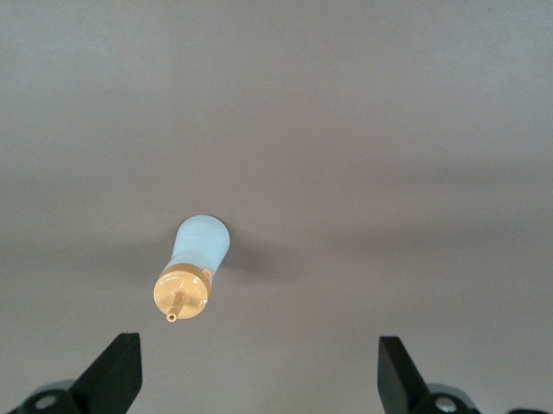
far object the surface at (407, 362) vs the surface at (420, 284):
The surface at (420, 284).
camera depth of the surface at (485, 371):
61.1 centimeters.
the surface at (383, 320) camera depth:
58.6 centimeters.
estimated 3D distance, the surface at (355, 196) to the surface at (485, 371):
35.2 centimeters.
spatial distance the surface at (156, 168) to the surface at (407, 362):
45.3 centimeters.
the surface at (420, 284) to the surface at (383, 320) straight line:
7.4 centimeters.
